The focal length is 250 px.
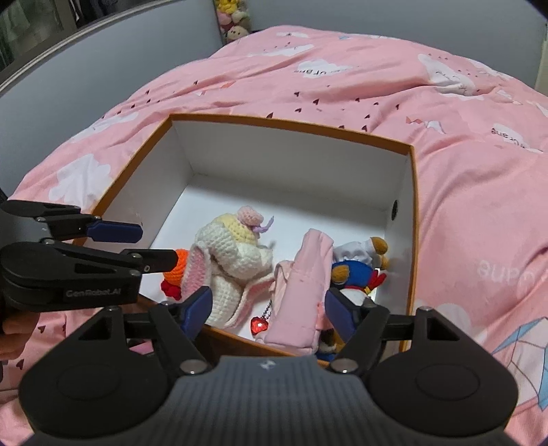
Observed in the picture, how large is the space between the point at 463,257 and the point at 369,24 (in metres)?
1.895

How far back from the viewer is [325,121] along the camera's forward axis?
0.378m

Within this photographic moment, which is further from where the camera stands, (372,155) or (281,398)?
(372,155)

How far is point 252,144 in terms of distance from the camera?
11.50 inches

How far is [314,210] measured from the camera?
1.046 ft

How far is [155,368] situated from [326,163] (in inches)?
10.47

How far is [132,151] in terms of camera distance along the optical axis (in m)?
0.348

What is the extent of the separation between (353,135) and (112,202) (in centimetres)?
26.2

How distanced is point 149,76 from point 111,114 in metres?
1.091

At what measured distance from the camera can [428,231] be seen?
239 millimetres

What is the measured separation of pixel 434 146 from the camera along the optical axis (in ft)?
0.979

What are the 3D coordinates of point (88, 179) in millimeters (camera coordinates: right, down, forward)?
(-270, -76, 307)

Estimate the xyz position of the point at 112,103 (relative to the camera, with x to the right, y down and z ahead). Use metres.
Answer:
(-0.930, -0.748, 1.167)

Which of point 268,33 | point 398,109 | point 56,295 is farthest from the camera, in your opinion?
point 268,33

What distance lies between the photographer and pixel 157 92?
1.947ft

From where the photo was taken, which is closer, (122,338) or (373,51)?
(122,338)

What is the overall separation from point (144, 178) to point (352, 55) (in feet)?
1.950

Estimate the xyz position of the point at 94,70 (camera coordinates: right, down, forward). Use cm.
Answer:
(-97.3, -88.7, 95.9)

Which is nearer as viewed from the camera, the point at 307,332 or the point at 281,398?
the point at 281,398

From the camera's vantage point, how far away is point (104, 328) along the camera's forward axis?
0.072m

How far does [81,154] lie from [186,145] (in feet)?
0.798

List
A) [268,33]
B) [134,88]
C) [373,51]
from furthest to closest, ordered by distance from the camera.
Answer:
[134,88]
[268,33]
[373,51]

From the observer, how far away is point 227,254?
22.0 centimetres
